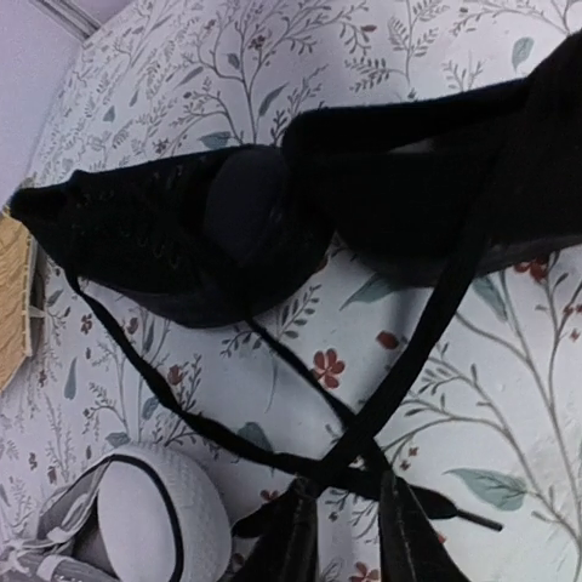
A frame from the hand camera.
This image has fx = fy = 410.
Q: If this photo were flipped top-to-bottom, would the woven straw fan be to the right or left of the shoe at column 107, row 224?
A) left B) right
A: A
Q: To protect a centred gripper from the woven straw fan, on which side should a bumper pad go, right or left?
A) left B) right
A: A
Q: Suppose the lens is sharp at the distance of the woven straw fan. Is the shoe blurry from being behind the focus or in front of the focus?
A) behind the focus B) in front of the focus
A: B
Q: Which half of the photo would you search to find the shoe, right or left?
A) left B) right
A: A
